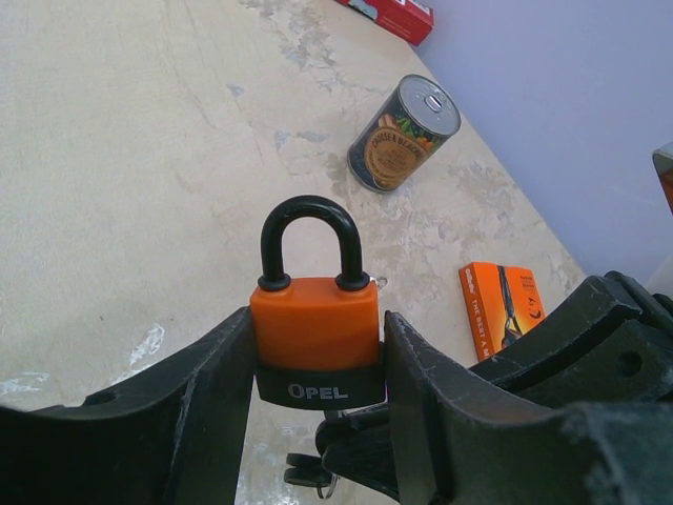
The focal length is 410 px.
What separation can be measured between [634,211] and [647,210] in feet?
0.05

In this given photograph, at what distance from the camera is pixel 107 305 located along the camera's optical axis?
295 mm

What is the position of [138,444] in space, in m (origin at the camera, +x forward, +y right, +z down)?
(0.062, -0.031, 0.029)

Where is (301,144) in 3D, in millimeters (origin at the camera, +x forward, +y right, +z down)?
(448, -46, -121)

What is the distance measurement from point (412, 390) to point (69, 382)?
10.38 inches

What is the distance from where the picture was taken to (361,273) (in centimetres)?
13.3

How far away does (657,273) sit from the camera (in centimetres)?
56.8

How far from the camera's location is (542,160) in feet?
2.05

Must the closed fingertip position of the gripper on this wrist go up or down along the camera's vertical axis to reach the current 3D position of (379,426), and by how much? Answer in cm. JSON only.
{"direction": "down", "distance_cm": 4.1}

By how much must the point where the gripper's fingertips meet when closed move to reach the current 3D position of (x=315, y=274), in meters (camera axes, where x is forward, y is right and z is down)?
(0.241, -0.018, -0.007)

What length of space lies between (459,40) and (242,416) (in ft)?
2.21

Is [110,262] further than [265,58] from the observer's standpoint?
No

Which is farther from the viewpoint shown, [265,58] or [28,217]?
[265,58]

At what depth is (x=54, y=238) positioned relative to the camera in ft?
0.98

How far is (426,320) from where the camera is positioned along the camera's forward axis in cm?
42.8

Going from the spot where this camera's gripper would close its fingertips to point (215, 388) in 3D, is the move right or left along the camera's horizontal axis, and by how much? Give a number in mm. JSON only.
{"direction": "left", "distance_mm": 23}

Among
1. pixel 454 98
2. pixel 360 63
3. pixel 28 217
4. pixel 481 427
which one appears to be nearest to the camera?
pixel 481 427

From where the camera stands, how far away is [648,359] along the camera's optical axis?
0.11 meters

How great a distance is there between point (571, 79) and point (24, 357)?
67.0cm

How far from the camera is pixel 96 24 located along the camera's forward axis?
391 millimetres

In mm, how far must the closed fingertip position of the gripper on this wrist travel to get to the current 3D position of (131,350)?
206

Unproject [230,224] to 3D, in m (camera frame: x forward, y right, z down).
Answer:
(0.369, -0.101, -0.028)

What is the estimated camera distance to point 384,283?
1.374ft

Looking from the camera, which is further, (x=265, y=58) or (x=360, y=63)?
(x=360, y=63)

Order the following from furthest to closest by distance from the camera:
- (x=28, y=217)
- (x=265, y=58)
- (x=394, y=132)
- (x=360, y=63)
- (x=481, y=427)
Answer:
(x=360, y=63)
(x=265, y=58)
(x=394, y=132)
(x=28, y=217)
(x=481, y=427)

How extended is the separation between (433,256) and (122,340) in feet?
1.06

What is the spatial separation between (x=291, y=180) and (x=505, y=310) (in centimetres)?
27.4
